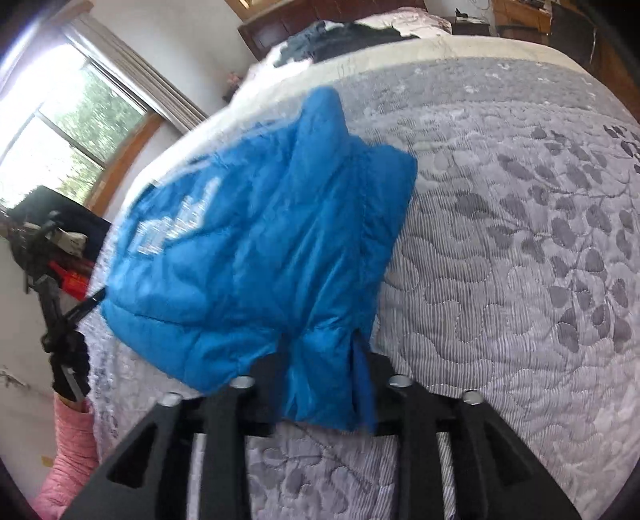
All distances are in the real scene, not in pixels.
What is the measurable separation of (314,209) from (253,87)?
1930 mm

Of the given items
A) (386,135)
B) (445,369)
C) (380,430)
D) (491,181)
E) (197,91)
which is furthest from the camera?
(197,91)

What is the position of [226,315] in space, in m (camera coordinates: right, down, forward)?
(-0.051, 0.024, 0.127)

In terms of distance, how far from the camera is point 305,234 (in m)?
0.119

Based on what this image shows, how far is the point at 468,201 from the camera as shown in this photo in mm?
139

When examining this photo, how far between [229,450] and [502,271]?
15.5 centimetres

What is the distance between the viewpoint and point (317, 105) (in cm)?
14.8

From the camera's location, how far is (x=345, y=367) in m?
0.103

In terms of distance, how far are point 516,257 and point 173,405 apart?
0.182 m

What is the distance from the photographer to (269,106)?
36.0 centimetres

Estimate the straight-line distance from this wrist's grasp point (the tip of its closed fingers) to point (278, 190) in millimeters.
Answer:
87

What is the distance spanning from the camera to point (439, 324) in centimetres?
12.4

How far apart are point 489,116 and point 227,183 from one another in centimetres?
23.8

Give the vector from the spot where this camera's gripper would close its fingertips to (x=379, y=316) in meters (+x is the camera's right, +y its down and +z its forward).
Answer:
(0.035, -0.010, 0.014)

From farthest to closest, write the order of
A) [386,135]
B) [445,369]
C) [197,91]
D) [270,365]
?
1. [197,91]
2. [386,135]
3. [445,369]
4. [270,365]

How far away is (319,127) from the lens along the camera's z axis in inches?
5.38

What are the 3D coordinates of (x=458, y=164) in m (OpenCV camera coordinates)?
(0.106, -0.082, 0.152)

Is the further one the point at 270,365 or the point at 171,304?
the point at 171,304

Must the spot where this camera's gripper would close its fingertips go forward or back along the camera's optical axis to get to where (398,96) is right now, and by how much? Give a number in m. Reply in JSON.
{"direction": "forward", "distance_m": 0.083}

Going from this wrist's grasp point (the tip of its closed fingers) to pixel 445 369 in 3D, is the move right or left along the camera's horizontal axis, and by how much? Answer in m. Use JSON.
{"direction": "right", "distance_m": 0.067}

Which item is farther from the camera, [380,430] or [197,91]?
[197,91]

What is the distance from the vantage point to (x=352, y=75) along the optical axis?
0.279 m

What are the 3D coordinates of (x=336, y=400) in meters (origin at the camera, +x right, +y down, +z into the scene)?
(0.008, 0.059, 0.102)

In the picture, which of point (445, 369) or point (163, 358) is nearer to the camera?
point (445, 369)

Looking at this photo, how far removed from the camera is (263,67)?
1.546 metres

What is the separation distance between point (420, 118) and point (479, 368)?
0.702 ft
